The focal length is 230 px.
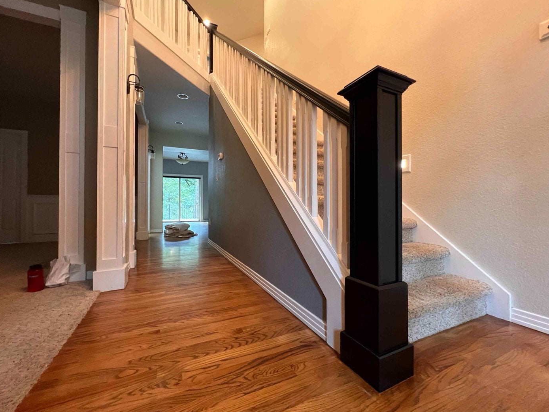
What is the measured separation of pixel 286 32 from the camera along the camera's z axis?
3.12 metres

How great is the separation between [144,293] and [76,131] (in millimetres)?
1352

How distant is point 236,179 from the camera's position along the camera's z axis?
2172mm

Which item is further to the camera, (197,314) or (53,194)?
(53,194)

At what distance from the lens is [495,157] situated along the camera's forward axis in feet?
4.34

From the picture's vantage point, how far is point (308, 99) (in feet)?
4.07

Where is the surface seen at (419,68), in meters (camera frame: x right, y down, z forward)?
(1.07, -1.02, 1.71)

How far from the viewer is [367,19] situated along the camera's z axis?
81.9 inches

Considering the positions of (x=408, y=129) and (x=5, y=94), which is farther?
(x=5, y=94)

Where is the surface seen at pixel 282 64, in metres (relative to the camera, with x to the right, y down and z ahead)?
(0.11, -2.01, 3.25)

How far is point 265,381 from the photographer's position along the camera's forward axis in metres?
0.81

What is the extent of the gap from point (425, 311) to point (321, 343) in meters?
0.52

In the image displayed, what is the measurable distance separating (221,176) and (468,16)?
2.35 meters

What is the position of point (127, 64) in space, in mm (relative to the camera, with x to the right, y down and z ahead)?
(-1259, -1212, 1929)

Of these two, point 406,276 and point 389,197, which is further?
point 406,276

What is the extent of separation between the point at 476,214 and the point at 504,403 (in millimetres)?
1011

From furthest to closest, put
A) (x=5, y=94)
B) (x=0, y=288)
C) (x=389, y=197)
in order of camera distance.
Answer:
(x=5, y=94) → (x=0, y=288) → (x=389, y=197)

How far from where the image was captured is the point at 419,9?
5.61 ft

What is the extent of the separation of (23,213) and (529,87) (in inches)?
232

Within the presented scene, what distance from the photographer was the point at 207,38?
3.29m

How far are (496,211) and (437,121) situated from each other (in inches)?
27.1

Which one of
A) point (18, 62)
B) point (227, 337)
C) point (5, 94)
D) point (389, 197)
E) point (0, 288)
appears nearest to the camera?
point (389, 197)

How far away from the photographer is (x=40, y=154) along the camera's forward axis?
3719 millimetres
